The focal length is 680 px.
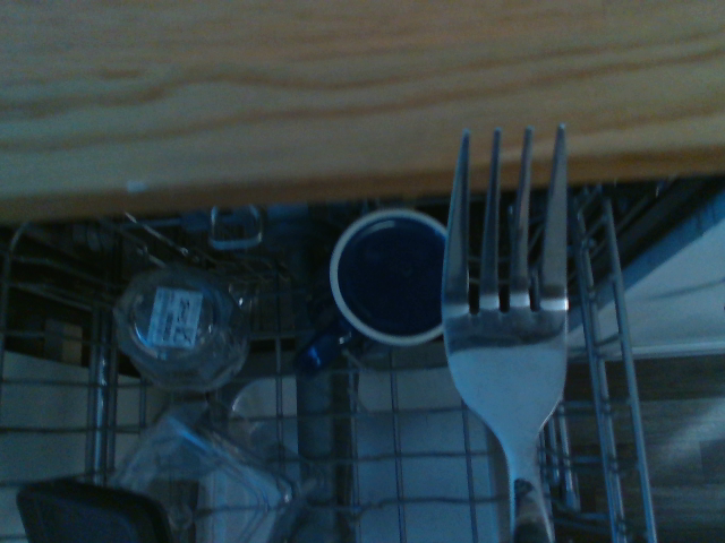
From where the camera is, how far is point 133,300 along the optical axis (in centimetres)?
39.1

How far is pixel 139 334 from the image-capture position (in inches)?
15.32

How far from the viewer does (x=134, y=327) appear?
39.0 cm

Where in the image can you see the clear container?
(181, 321)

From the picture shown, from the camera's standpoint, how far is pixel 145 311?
39.1 cm
